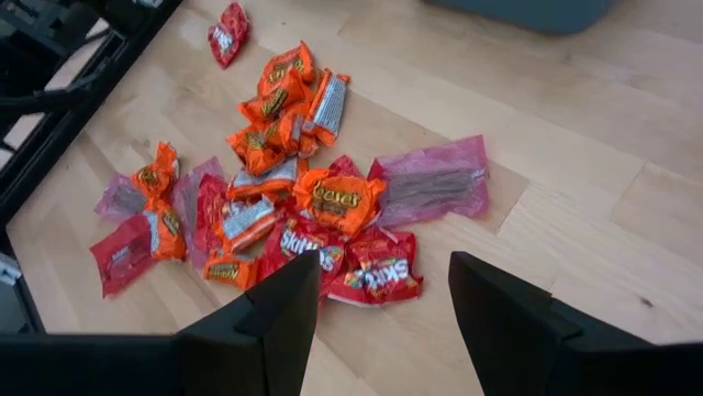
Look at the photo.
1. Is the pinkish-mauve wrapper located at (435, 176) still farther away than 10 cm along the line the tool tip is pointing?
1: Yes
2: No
1
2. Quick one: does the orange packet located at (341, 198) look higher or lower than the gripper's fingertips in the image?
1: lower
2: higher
2
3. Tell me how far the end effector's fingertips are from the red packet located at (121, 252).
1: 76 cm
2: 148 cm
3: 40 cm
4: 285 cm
3
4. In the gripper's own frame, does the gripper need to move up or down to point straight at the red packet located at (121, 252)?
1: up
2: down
2
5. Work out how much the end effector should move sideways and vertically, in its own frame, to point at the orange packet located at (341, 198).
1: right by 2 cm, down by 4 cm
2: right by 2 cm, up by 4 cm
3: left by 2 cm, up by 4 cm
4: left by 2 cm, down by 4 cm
4
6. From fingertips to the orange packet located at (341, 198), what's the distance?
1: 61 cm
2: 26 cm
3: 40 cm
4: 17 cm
4
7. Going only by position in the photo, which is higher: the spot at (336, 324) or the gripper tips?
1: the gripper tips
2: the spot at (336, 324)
1
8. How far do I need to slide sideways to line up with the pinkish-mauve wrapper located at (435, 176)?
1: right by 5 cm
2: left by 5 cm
1
